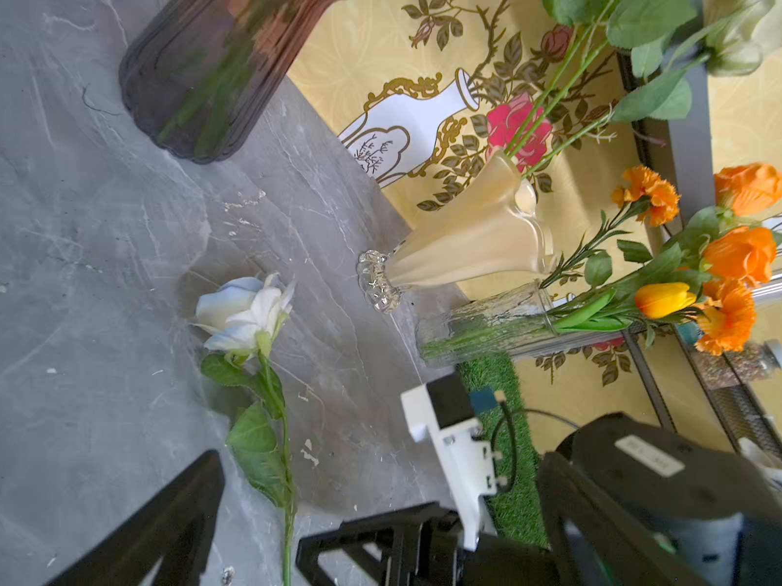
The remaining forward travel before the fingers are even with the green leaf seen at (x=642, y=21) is 236 millimeters.
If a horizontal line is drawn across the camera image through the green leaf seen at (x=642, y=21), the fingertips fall below it.
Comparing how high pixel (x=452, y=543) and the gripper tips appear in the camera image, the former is lower.
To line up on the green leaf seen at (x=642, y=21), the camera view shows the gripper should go up.
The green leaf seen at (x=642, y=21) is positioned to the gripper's right.
